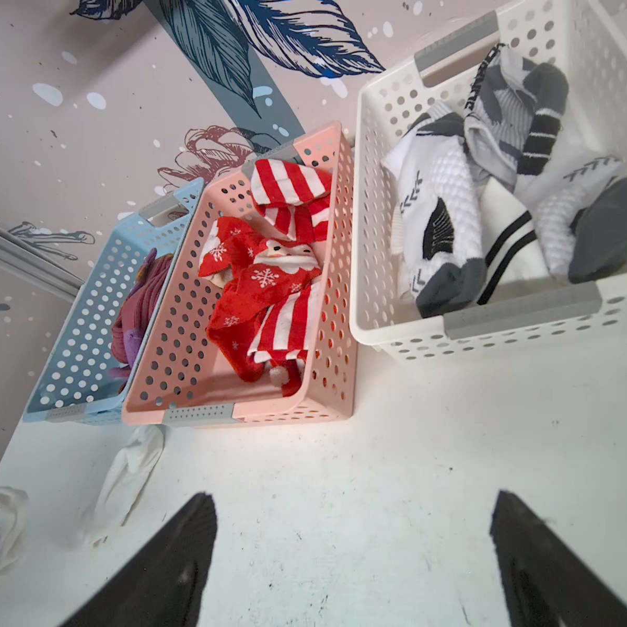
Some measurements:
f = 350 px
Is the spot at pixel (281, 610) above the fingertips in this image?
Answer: no
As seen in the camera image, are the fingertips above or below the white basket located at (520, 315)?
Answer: below
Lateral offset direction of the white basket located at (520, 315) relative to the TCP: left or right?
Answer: right
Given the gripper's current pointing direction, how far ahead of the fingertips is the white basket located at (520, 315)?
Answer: approx. 11.1 centimetres
